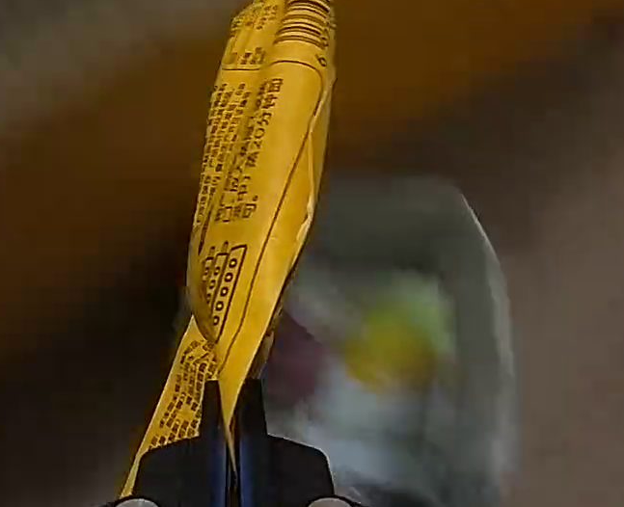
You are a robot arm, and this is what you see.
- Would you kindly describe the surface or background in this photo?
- A blurry brownish background
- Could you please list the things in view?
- Yellow printed packet, black gripper, blurry pale container with colourful contents
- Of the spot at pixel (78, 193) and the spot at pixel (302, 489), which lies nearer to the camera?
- The spot at pixel (302, 489).
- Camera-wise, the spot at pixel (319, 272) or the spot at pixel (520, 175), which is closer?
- The spot at pixel (319, 272).
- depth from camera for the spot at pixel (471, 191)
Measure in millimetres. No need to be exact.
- 628 mm.
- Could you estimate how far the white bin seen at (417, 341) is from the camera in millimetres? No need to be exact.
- 497 mm.
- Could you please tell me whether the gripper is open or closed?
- Closed on something thin
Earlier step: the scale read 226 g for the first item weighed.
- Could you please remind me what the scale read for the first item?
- 226 g
